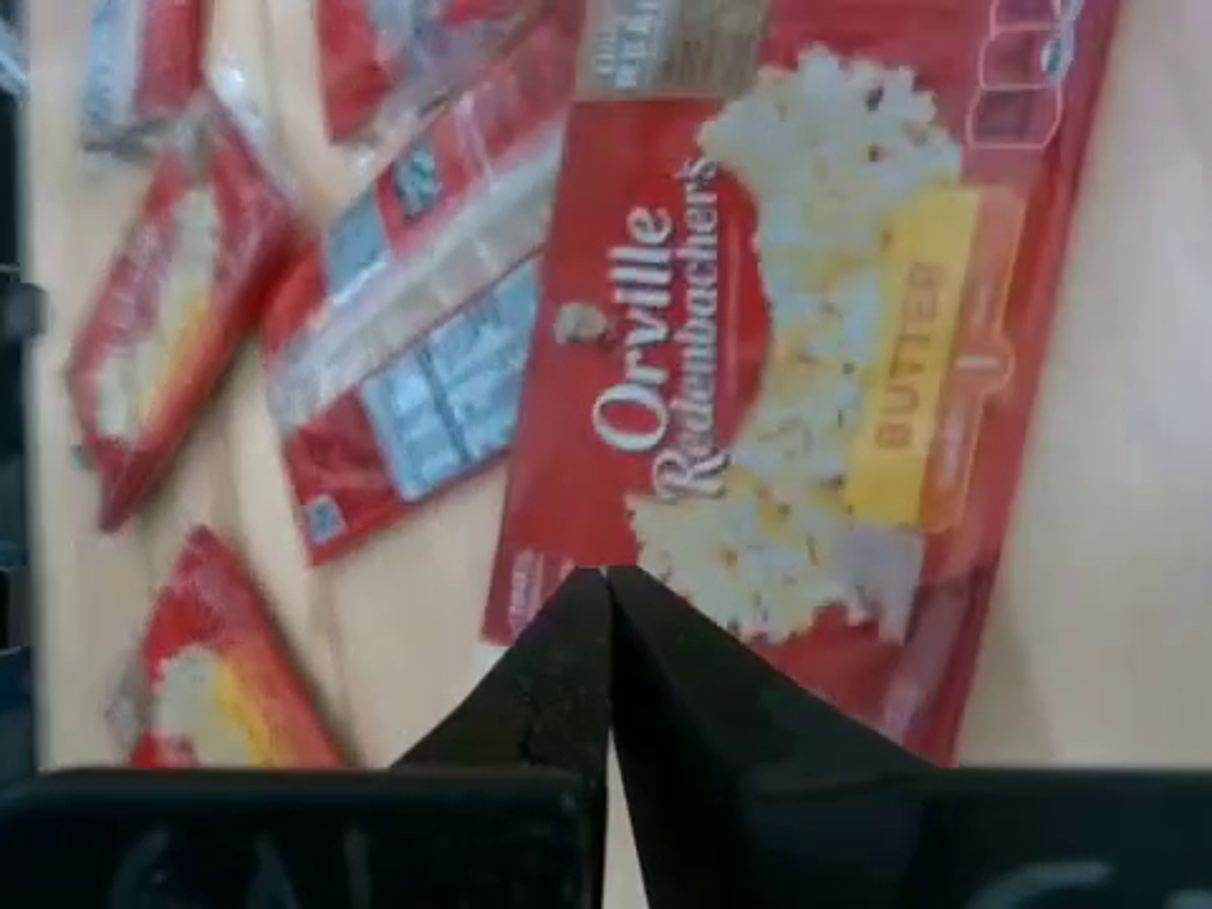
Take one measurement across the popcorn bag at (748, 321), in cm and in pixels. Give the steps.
Real size: about 10.3 cm
Endpoints: (544, 278), (1033, 382)
Apparent size = sqrt((1033 - 544)^2 + (382 - 278)^2) = 500 px
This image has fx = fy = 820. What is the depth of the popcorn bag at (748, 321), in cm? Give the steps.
Depth = focal length * real size / apparent size = 820 * 10.3 / 500 = 16.9 cm
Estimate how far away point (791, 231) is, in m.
0.165
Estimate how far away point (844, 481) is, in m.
0.157
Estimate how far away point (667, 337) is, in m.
0.179
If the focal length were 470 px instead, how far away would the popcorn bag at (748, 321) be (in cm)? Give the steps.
Depth = focal length * real size / apparent size = 470 * 10.3 / 500 = 9.7 cm
